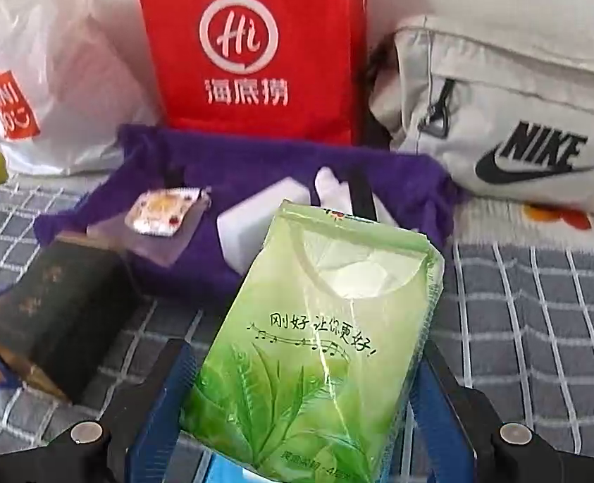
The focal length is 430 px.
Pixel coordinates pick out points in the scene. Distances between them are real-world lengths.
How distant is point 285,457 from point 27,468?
0.06m

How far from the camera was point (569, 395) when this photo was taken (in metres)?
0.26

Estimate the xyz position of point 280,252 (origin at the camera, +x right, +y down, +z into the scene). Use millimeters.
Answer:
(-4, 3, 112)

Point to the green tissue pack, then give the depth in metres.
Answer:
(321, 357), 0.100 metres

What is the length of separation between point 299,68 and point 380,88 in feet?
0.32

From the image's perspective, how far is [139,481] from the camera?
0.07 metres

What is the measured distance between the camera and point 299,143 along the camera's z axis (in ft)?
1.52

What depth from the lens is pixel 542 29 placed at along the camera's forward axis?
0.43 meters

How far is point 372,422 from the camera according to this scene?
0.307ft

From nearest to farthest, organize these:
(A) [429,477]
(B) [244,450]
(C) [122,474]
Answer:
(C) [122,474] → (B) [244,450] → (A) [429,477]

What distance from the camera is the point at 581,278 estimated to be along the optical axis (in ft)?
1.14

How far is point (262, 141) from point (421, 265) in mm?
390

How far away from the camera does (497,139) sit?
0.39 meters

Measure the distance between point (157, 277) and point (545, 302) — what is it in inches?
12.94

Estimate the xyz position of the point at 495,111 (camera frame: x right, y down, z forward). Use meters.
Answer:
(0.194, -0.127, 0.381)

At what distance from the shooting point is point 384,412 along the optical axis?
95mm

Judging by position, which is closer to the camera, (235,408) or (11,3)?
(235,408)

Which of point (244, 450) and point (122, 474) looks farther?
point (244, 450)
